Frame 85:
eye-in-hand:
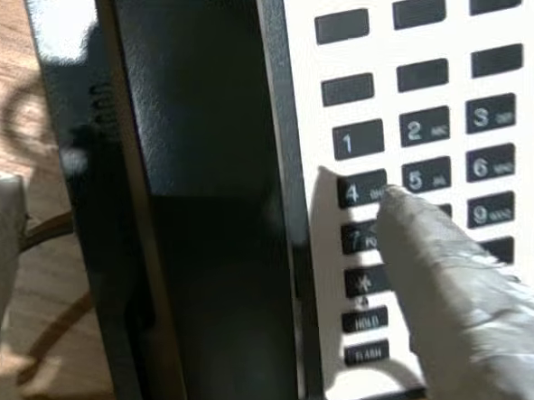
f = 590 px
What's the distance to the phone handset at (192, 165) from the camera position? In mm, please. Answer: 143 millimeters
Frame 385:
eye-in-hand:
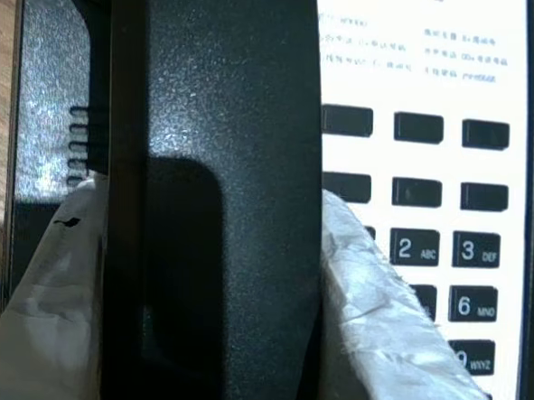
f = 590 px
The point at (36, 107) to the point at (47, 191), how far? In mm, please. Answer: 18 millimeters
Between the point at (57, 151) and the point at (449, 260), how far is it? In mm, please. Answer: 97 millimeters
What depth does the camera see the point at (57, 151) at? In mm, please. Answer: 122 millimeters
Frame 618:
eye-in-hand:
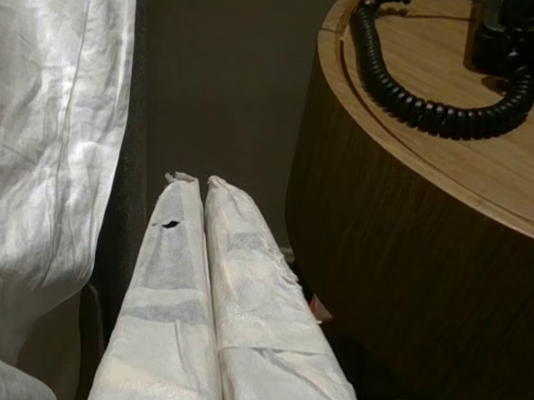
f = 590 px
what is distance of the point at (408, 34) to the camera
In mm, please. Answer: 474 millimeters
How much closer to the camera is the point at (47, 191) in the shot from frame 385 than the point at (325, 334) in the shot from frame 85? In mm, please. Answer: 82 millimeters
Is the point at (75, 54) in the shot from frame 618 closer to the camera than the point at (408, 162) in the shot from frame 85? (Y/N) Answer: N
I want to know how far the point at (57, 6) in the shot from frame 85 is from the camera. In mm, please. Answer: 156 millimeters
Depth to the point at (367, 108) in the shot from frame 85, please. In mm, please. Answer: 185 millimeters
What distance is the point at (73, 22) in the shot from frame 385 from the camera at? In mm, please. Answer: 125 millimeters
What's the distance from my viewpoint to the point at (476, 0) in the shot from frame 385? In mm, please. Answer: 178 millimeters
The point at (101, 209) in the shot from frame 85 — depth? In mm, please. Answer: 173 millimeters
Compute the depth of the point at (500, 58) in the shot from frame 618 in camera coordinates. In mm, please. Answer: 427 millimeters
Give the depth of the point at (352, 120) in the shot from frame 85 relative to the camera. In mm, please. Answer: 185 millimeters
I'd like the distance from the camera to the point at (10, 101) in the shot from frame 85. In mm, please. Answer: 205 millimeters
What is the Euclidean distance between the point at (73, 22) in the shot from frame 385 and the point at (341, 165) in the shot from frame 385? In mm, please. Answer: 70 millimeters
